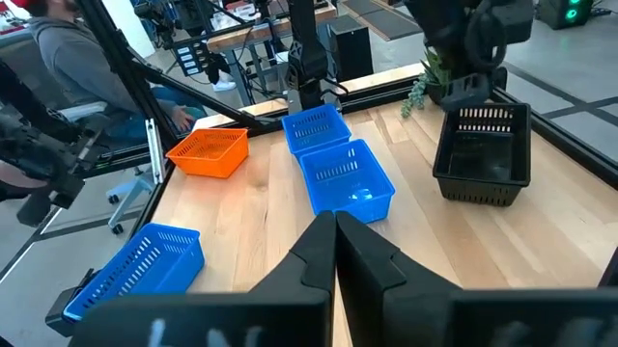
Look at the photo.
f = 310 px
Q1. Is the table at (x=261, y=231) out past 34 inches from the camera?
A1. No.

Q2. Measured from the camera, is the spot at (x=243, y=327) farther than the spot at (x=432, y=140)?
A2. No.

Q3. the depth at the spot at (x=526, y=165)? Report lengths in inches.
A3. 15.6 inches.

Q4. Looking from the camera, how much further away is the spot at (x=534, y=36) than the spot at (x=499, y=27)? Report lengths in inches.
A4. 101.0 inches.

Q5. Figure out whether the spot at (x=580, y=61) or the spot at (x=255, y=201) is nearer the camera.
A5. The spot at (x=255, y=201).

